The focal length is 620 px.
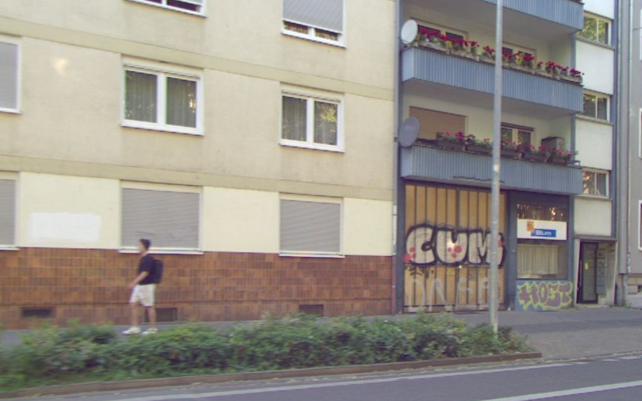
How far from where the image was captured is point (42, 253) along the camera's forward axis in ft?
43.4

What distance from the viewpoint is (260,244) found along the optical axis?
51.9 ft

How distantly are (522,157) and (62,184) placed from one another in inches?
537

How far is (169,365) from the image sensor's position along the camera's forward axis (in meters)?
8.46

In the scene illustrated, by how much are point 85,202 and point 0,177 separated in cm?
171

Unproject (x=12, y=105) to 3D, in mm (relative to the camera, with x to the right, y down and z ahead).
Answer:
(-6406, -1863, 13183)

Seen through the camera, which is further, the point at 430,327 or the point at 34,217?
the point at 34,217

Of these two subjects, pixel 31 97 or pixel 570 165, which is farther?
pixel 570 165

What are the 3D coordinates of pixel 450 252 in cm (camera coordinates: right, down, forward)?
(396, 156, 1906)

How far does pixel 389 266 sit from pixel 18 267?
953cm

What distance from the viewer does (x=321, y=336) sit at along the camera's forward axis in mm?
10178

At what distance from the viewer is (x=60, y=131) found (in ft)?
44.7

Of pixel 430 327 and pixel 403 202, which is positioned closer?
pixel 430 327

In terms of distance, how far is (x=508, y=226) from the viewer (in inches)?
797

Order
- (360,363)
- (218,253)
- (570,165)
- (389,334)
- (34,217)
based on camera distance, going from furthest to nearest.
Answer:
(570,165) → (218,253) → (34,217) → (389,334) → (360,363)

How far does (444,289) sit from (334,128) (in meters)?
5.88

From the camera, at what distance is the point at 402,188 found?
1840cm

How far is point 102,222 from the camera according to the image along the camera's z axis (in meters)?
13.9

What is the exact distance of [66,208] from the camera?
1356cm

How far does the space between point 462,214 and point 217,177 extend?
8166 millimetres

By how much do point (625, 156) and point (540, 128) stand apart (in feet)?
11.8

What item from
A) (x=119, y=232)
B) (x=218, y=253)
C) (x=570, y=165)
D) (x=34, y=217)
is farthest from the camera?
(x=570, y=165)

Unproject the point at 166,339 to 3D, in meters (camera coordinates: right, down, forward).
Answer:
(-2.18, 1.88, 8.68)
